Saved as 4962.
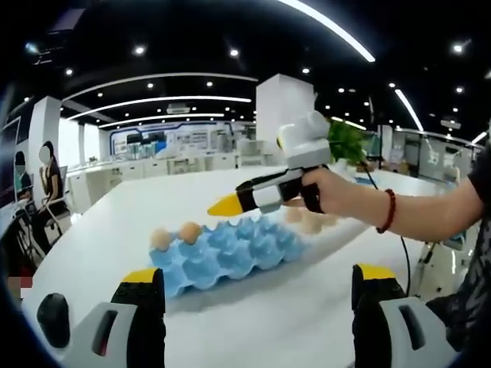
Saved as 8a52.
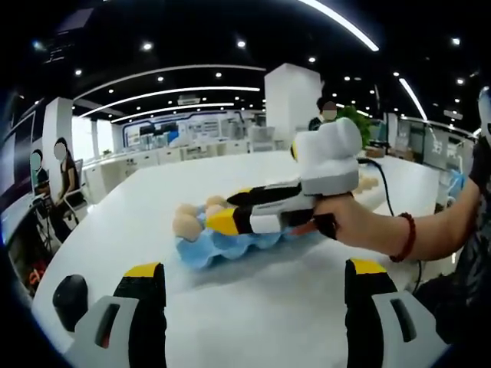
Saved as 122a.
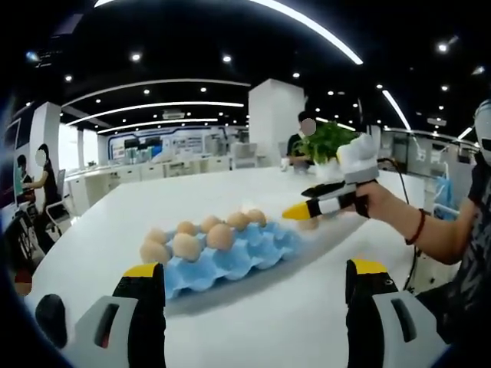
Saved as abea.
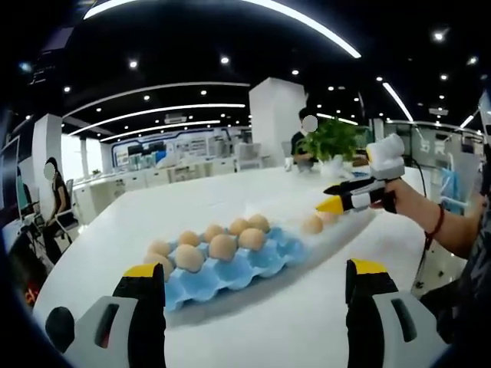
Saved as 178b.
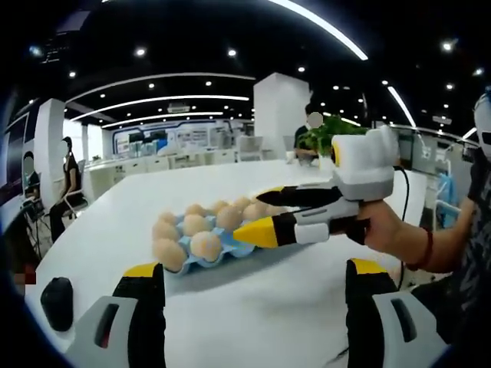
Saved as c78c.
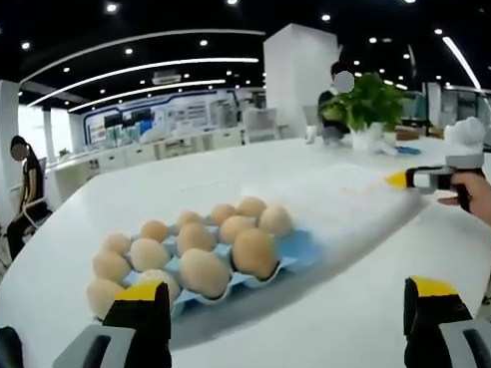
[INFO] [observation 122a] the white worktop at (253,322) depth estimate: 0.13 m.
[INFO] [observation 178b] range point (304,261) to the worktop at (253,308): 0.10 m.
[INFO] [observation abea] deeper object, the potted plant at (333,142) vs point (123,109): Point (123,109).
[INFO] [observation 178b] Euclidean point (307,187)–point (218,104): 6.07 m.
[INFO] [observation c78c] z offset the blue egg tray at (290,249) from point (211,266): 0.04 m.
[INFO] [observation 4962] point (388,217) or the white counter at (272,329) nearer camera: The white counter at (272,329).
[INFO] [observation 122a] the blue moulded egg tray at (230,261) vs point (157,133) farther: Point (157,133).
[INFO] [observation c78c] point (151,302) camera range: 0.08 m.
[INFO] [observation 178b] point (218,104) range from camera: 5.33 m.
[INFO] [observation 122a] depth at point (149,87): 3.06 m.
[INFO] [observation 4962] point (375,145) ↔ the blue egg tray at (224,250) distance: 2.20 m.
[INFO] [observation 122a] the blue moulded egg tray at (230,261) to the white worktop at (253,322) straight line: 0.09 m.
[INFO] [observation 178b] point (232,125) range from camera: 5.71 m.
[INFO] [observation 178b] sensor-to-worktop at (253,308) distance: 0.14 m.
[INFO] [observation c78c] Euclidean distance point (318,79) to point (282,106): 0.85 m.
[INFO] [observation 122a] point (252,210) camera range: 0.32 m.
